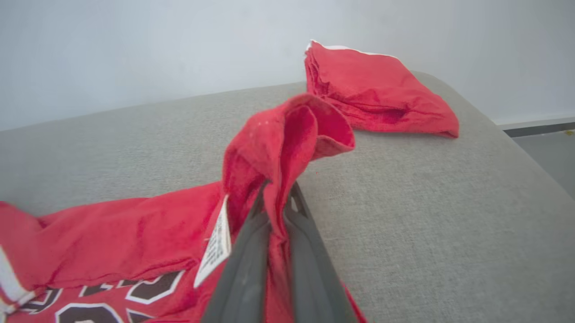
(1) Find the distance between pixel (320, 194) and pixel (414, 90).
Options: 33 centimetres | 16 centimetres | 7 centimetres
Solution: 16 centimetres
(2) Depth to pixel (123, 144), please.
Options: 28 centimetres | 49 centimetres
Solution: 28 centimetres
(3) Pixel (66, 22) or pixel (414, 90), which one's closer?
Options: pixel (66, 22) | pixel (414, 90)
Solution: pixel (414, 90)
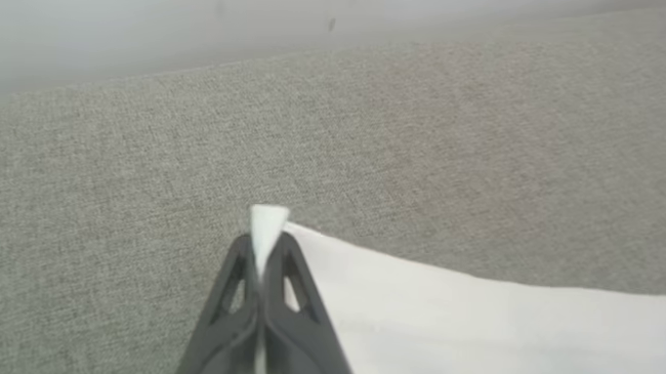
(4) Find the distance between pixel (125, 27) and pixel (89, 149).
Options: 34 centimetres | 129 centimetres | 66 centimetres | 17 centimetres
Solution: 17 centimetres
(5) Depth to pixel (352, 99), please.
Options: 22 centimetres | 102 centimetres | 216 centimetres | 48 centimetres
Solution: 22 centimetres
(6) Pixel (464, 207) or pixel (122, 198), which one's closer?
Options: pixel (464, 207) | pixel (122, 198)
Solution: pixel (122, 198)
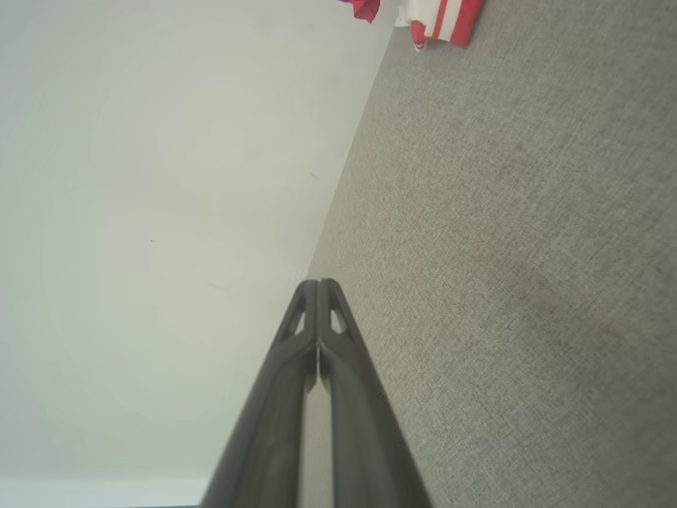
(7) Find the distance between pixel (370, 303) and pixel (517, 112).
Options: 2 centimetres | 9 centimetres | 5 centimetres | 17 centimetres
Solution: 17 centimetres
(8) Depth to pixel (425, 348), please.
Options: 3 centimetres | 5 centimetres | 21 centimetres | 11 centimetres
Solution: 21 centimetres
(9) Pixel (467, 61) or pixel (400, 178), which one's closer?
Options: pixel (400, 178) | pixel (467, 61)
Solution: pixel (467, 61)
